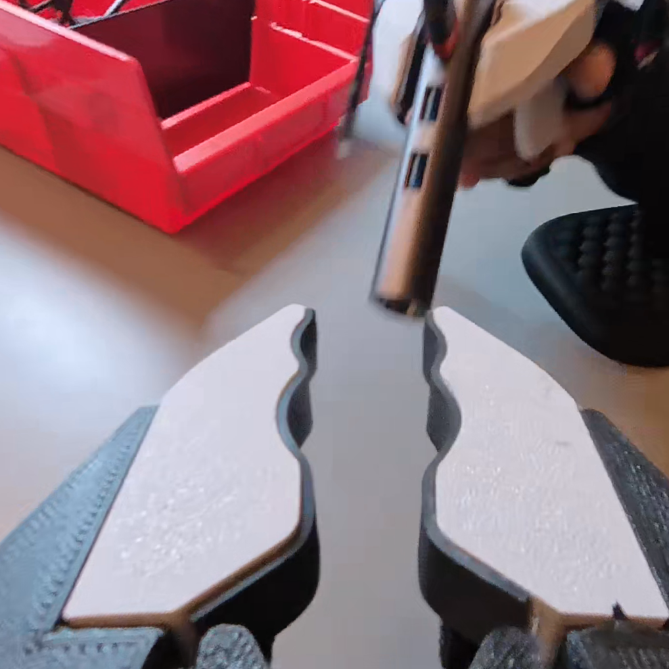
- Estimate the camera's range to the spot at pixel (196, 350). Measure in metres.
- Approx. 0.277 m
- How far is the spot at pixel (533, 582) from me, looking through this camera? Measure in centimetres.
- Approx. 6.4 cm
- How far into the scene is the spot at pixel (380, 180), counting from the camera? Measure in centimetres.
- Approx. 39.9 cm
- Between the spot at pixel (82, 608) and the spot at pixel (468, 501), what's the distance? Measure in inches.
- Approx. 2.0 in
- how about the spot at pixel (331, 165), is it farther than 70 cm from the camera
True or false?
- False
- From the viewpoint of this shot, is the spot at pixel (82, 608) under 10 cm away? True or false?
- True
